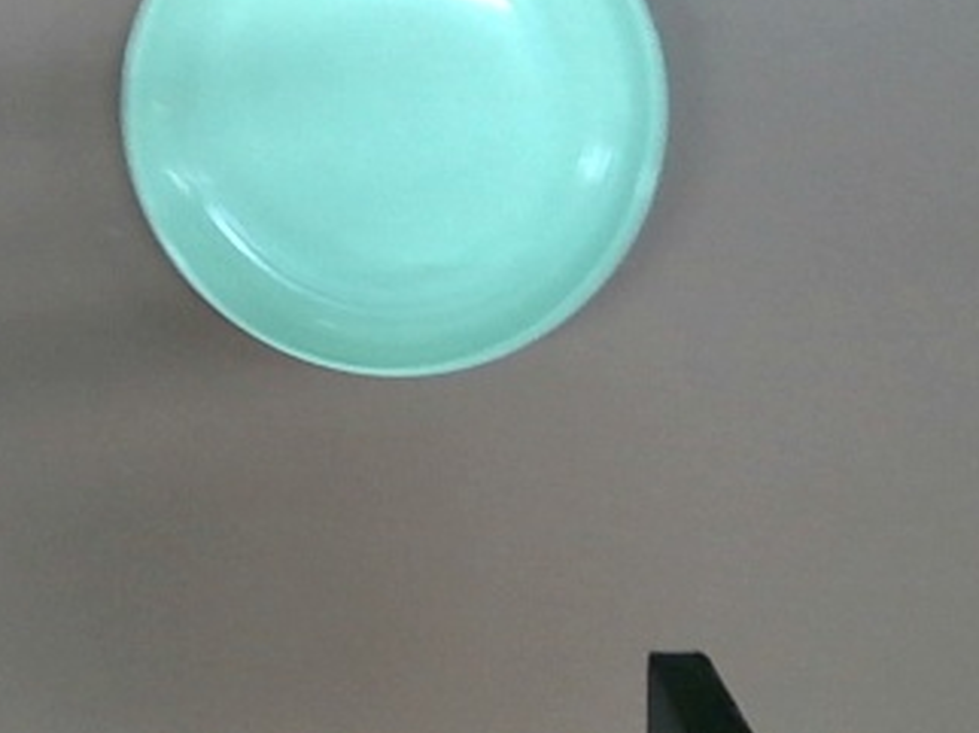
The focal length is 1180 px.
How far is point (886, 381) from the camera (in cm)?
47.2
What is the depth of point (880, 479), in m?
0.482
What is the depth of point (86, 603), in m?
0.516
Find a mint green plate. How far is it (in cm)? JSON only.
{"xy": [393, 89], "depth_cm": 45.4}
